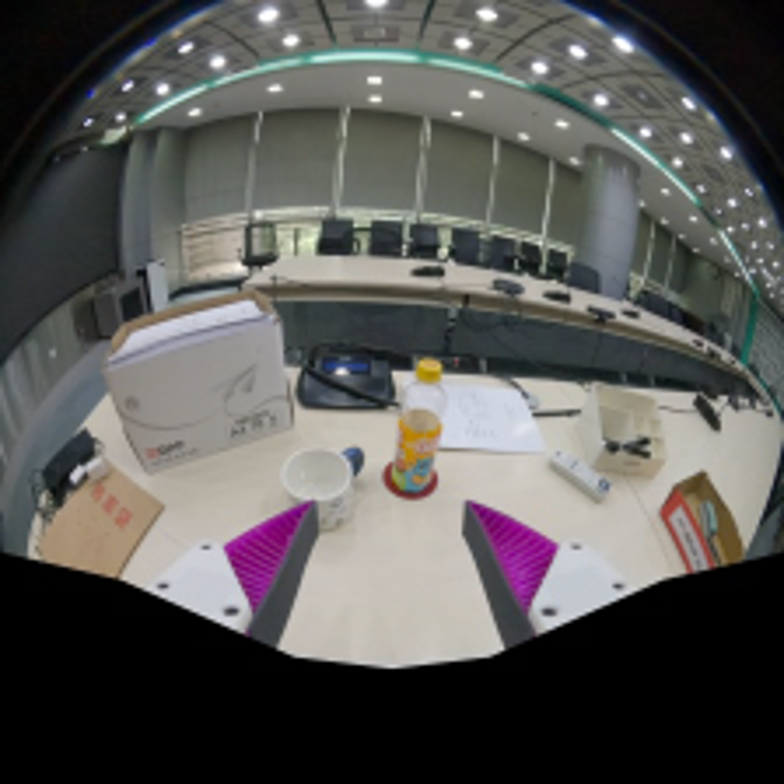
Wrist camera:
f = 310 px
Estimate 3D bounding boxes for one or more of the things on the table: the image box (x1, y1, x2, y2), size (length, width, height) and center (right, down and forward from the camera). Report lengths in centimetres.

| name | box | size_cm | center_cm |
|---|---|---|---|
| white mug | [280, 448, 364, 532] | [10.9, 10.4, 8.0] | [-10.3, 13.6, 40.8] |

